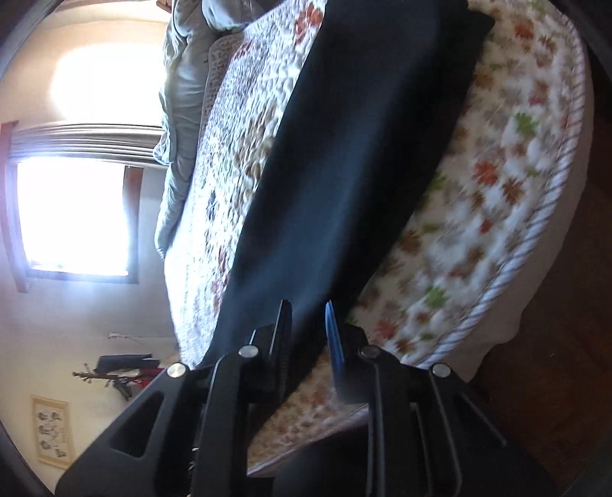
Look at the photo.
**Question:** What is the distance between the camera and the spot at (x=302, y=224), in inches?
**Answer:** Roughly 6.7 in.

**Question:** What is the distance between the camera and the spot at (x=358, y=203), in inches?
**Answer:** Roughly 5.0 in.

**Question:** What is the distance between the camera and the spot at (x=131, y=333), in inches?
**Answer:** Roughly 92.2 in.

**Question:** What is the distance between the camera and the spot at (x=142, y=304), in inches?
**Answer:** Roughly 90.1 in.

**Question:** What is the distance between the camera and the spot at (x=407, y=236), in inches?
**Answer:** Roughly 4.5 in.

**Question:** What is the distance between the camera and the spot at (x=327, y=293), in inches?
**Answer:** Roughly 5.8 in.

